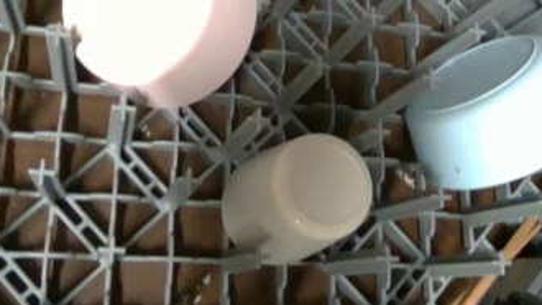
**Question:** Out of the spot at [518, 199] and the spot at [268, 151], which one is the farther away? Answer in a sentence.
**Answer:** In terms of distance to the camera, between the spot at [518, 199] and the spot at [268, 151] the larger belongs to the spot at [518, 199].

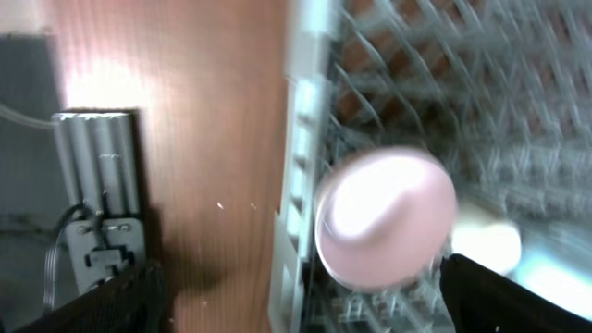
**Question:** Out of the spot at [202, 175] and the spot at [99, 304], which one is the farther away? Answer in a sentence.
**Answer:** In terms of distance to the camera, between the spot at [202, 175] and the spot at [99, 304] the larger belongs to the spot at [202, 175].

